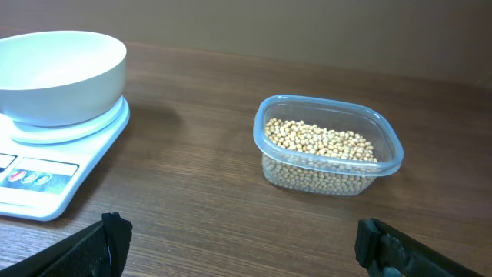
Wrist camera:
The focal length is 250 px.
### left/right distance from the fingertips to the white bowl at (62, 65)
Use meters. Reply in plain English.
0.268 m left to line up with the white bowl at (62, 65).

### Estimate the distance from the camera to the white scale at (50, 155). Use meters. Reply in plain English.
Its depth is about 0.283 m.

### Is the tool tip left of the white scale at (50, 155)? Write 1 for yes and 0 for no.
0

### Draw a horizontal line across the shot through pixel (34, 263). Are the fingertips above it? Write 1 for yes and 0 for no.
1.

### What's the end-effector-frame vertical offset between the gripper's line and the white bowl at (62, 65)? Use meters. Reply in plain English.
Around 0.017 m up, I think.

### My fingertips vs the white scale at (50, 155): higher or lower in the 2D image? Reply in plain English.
The fingertips are lower in the 2D image.

